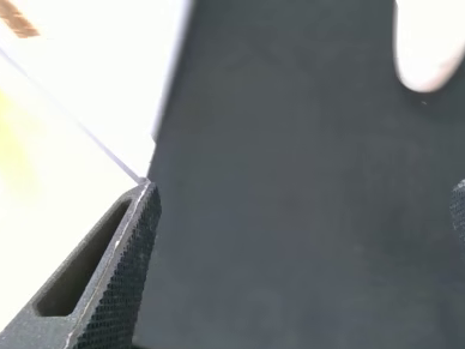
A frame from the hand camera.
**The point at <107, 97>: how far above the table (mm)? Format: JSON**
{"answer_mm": 89}

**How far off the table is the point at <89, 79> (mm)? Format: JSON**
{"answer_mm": 118}

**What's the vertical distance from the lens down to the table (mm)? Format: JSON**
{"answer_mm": 364}

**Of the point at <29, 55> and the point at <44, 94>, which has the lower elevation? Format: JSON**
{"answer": "point at <44, 94>"}

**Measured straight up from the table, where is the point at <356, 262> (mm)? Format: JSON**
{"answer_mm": 0}

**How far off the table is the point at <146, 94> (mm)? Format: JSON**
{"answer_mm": 35}

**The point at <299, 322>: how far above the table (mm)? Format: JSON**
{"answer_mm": 0}

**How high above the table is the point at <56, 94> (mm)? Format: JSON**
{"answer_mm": 132}

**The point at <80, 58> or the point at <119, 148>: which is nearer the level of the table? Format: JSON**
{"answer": "point at <119, 148>"}

